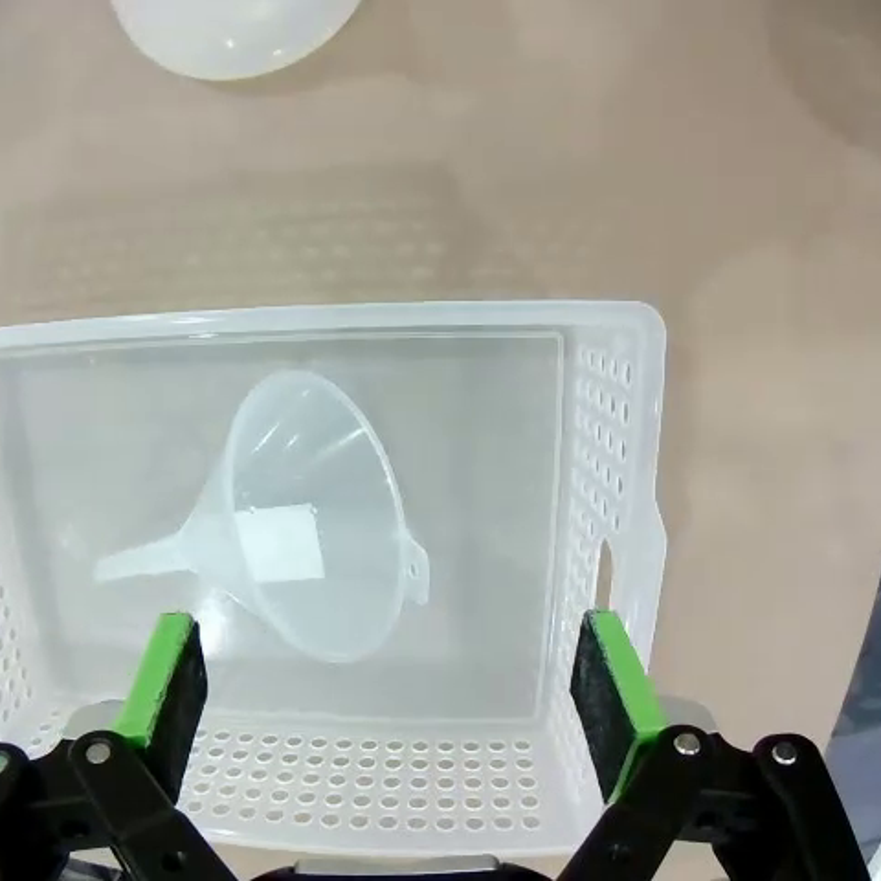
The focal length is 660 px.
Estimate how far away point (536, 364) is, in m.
0.26
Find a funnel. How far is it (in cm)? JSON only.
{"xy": [312, 535], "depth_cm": 28.2}
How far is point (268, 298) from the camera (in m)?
0.26
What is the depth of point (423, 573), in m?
0.28
